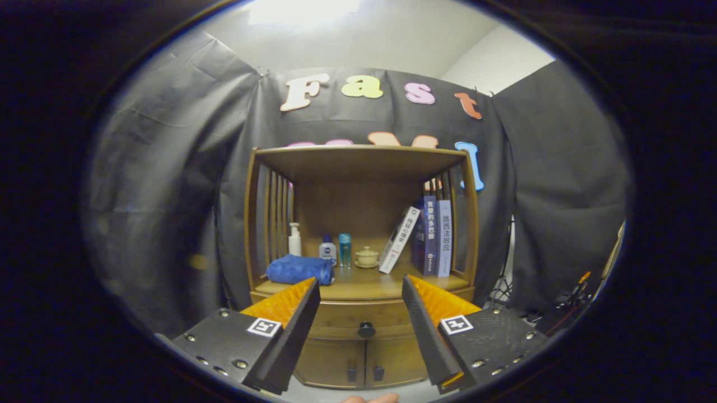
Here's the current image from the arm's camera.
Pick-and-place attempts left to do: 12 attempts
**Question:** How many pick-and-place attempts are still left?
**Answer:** There are 12 attempts left to do.

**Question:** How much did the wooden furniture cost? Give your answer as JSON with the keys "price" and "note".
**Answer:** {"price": null, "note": "The photo doesn't show what the wooden furniture cost, so I can't tell."}

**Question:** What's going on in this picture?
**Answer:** A gripper with two dark and orange jaws faces a wooden cabinet whose open shelf holds books, bottles, a small lidded pot and a folded blue cloth.

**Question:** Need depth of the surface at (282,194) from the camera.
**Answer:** about 583 millimeters

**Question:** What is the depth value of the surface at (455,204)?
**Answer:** about 500 millimeters

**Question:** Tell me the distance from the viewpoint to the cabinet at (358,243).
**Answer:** about 718 millimeters

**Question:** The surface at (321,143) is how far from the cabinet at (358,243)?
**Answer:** about 579 millimeters

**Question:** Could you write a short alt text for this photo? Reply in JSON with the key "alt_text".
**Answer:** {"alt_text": "Fisheye view past two gripper jaws toward a wooden cabinet holding books, bottles and a blue cloth, with colourful letters on a black backdrop"}

